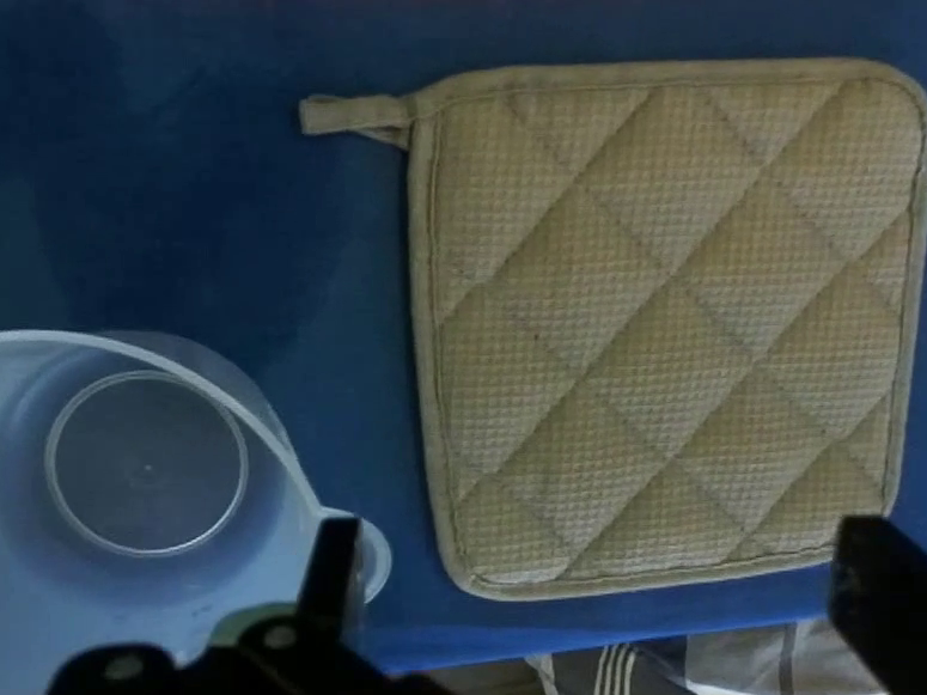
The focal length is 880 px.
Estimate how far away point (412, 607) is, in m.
0.370
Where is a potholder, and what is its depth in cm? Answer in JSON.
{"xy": [672, 207], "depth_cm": 33.7}
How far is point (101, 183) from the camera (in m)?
0.311
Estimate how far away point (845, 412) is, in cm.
37.6
